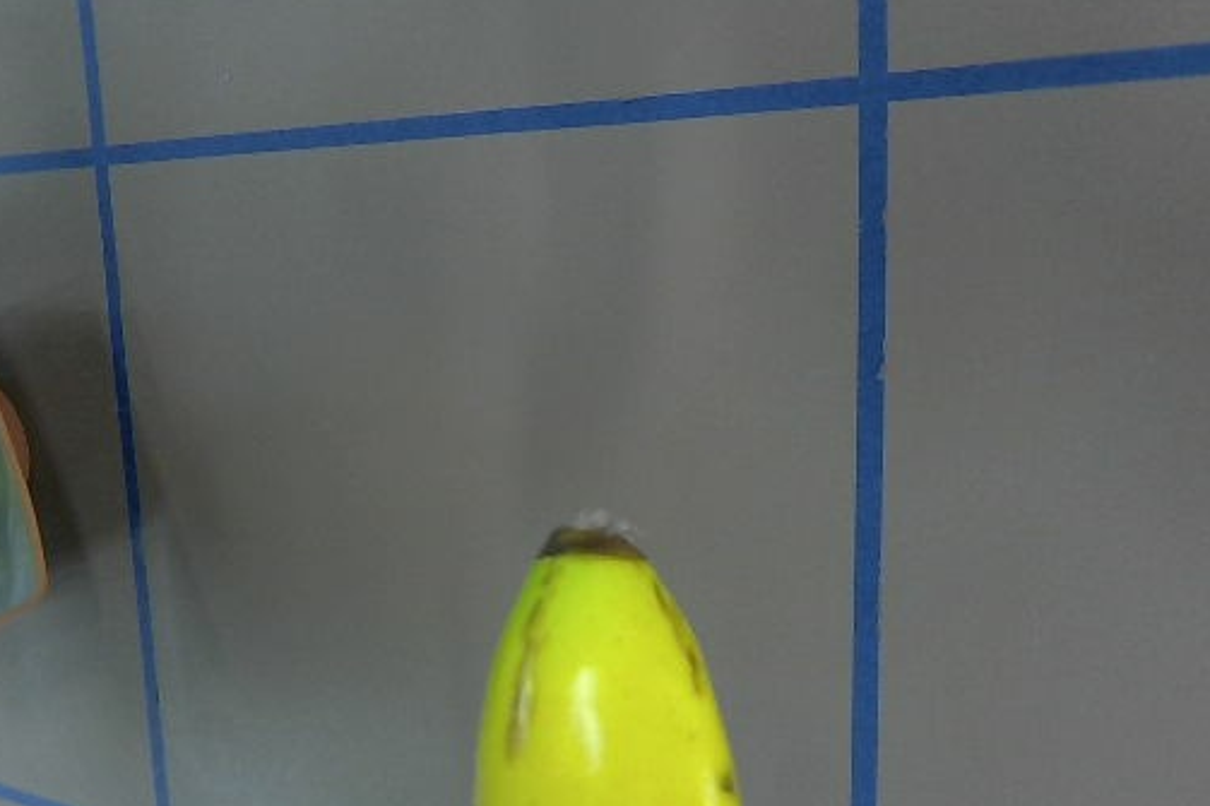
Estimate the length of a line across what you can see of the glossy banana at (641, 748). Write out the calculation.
Physical size ≈ 3.4 cm
Edges: (479, 748), (730, 748)
Apparent size = 730 - 479 = 251 px
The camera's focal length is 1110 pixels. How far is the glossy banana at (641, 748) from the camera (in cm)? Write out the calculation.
Distance = focal length · physical size / apparent size = 1110 · 3.4 / 251 = 15.0 cm
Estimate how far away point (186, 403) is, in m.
0.59
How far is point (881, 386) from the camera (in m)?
0.41
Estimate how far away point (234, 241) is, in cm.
55.5
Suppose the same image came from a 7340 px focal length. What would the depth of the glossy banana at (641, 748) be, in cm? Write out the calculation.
Distance = focal length · physical size / apparent size = 7340 · 3.4 / 251 = 99.4 cm
